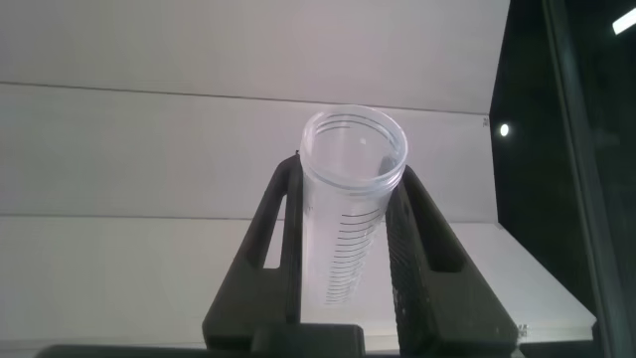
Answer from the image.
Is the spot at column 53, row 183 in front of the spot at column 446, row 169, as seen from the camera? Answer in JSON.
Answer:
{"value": true}
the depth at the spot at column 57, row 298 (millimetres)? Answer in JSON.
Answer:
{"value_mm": 697}
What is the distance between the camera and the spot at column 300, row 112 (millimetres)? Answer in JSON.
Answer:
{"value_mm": 1085}
